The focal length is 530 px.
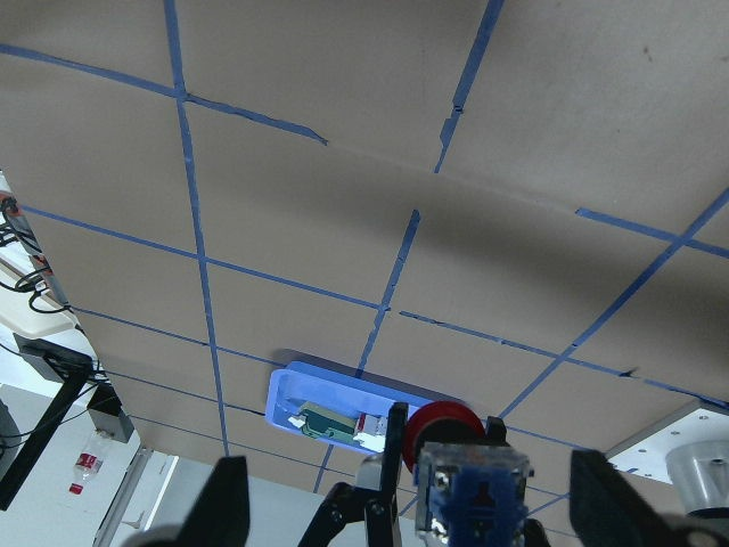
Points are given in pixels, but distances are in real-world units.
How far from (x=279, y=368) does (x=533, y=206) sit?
19.66 inches

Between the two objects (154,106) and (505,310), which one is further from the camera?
(505,310)

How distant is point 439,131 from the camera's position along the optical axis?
1.474 ft

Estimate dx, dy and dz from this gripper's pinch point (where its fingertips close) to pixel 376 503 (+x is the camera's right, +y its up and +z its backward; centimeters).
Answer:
(-0.8, -4.7, -8.1)

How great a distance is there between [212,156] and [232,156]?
0.074 ft

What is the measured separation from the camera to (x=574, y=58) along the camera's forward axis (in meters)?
0.378

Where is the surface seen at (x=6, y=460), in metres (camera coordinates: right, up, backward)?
(-0.796, -0.417, -1.141)

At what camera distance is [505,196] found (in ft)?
1.605

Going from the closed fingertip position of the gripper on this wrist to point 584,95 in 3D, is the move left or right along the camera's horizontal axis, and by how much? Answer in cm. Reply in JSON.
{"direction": "right", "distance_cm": 15.1}

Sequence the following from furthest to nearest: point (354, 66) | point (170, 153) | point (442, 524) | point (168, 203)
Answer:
1. point (168, 203)
2. point (170, 153)
3. point (354, 66)
4. point (442, 524)

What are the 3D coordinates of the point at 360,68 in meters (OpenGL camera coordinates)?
(-0.008, 0.160, -0.419)

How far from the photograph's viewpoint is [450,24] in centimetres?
37.7

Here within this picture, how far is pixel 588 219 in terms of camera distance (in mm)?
490

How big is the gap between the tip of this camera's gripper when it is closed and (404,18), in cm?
32.7

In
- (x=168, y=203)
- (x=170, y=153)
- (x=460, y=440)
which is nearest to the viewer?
(x=460, y=440)

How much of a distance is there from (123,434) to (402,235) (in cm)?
116.5

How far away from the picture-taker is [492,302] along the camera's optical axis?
2.026 ft

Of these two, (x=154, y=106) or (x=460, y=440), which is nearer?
(x=460, y=440)

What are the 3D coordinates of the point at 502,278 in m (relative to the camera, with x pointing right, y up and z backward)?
(0.145, -0.010, -0.581)

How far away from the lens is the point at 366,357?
2.566 feet

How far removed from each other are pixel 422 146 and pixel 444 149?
20 millimetres

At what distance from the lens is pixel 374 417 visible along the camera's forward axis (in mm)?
940

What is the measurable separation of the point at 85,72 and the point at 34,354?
3.296 feet

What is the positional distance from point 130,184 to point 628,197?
0.508 metres

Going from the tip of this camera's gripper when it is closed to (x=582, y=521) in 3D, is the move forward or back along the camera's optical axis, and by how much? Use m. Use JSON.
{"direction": "back", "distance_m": 0.021}

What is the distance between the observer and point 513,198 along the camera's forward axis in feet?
1.607

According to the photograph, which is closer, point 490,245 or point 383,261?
point 490,245
